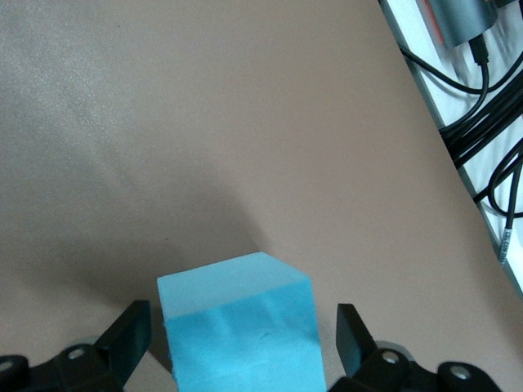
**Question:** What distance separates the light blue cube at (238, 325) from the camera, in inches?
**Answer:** Roughly 4.8 in.

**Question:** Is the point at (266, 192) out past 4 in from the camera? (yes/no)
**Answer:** Yes.

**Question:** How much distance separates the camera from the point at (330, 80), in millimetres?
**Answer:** Roughly 204 mm.

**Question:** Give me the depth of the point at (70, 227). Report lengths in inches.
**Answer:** Roughly 6.1 in.

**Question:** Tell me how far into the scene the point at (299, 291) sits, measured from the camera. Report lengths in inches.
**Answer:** Roughly 5.1 in.

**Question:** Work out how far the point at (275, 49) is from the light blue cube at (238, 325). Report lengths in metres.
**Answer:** Roughly 0.155 m.

